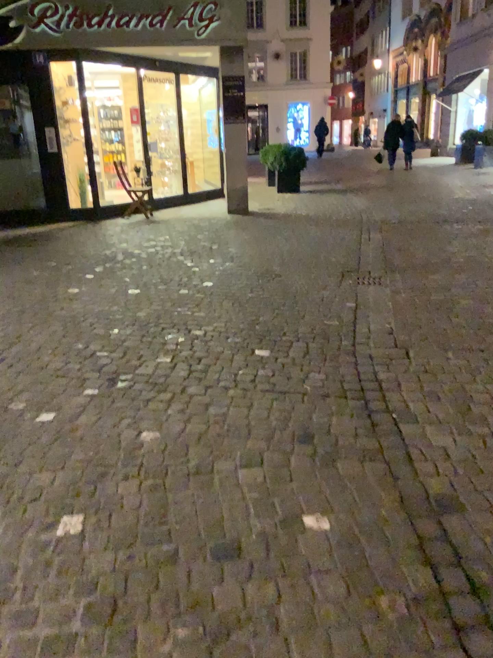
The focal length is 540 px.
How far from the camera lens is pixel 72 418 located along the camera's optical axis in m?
2.61

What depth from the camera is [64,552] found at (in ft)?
5.83

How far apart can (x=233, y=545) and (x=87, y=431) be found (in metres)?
1.00

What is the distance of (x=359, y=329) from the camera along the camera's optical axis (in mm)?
3803

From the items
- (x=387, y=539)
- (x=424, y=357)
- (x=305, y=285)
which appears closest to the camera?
(x=387, y=539)

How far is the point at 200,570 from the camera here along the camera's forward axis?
171 cm

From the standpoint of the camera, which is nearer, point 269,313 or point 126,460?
point 126,460

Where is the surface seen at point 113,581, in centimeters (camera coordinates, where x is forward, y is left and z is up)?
(167, 41, -80)

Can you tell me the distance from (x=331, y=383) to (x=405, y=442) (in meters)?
0.67

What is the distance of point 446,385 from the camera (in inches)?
115

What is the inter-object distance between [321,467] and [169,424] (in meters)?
0.76

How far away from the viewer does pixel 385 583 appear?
5.46 feet

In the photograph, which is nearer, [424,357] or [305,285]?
[424,357]

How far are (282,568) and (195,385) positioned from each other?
1.39m

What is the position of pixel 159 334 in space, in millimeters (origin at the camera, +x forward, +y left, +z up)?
(3744, 595, -85)

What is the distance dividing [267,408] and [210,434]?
369 millimetres

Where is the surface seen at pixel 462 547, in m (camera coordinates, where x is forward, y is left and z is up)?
(1.81, -0.72, -0.75)

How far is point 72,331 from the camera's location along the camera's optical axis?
12.4 ft

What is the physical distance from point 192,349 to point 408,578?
6.81 feet

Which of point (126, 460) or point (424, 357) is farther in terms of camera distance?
point (424, 357)

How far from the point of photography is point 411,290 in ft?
14.9

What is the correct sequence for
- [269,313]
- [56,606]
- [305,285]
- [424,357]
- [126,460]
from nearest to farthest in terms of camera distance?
[56,606], [126,460], [424,357], [269,313], [305,285]

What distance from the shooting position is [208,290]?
4.74 metres
